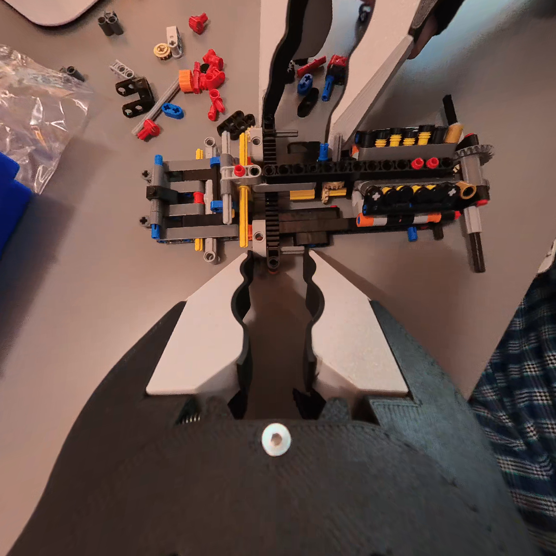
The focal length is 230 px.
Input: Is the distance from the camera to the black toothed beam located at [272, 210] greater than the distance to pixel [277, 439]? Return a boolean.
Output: true
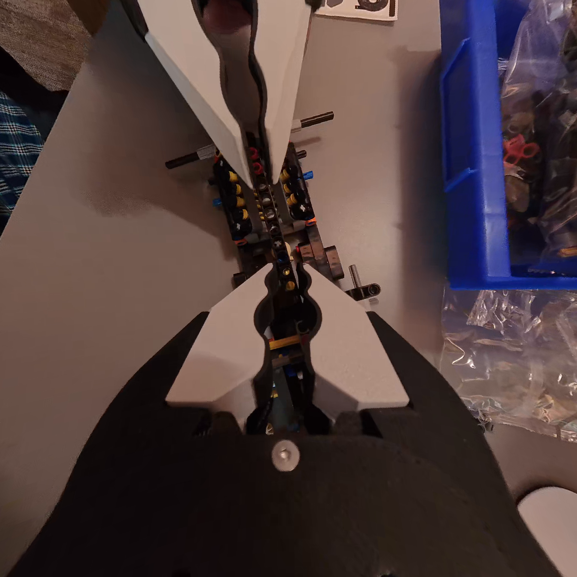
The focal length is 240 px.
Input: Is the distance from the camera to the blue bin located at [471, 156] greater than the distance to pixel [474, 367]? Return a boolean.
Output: false
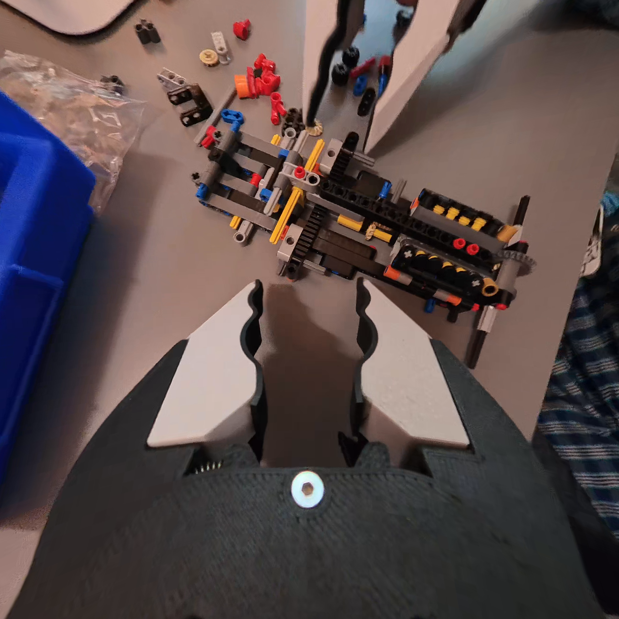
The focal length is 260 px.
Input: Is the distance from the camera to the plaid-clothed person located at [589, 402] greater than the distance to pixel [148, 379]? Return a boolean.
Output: true
